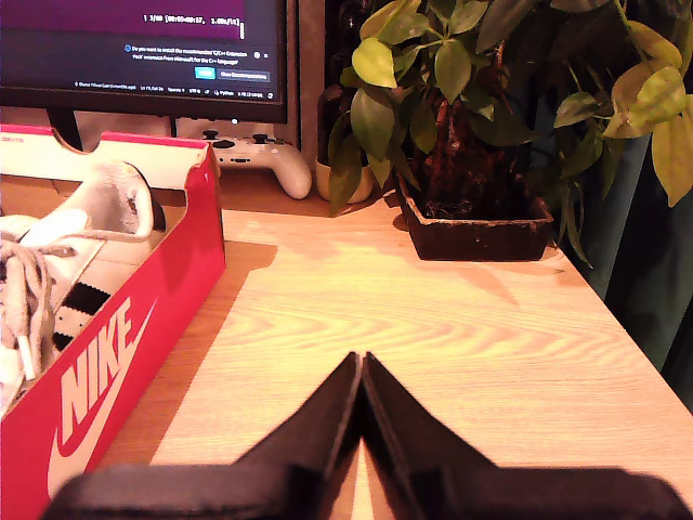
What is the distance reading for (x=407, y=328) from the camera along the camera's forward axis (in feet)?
1.225

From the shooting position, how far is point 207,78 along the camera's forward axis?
0.425 m

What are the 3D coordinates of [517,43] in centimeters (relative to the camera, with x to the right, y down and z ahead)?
(12.4, -16.4, 37.6)

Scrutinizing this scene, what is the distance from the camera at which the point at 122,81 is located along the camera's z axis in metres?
0.432

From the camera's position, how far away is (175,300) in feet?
1.085

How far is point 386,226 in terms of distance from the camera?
0.522 meters

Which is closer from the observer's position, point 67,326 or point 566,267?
point 67,326

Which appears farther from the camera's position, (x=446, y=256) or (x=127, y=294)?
(x=446, y=256)

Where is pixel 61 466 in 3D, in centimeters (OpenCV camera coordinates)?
(-13.1, 9.3, 22.3)

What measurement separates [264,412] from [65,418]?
109 millimetres

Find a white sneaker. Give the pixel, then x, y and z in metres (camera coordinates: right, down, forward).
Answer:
(65, 249), at (-0.149, -0.005, 0.258)

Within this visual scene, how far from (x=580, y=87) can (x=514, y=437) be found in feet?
0.913

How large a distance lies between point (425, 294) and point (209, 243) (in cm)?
18.0

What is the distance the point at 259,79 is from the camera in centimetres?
42.3

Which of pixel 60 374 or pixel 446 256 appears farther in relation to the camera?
pixel 446 256

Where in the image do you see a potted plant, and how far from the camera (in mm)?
(476,120), 426 mm

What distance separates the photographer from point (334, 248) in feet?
1.563

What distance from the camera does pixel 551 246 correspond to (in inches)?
19.59

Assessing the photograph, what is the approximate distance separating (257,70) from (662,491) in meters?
0.426
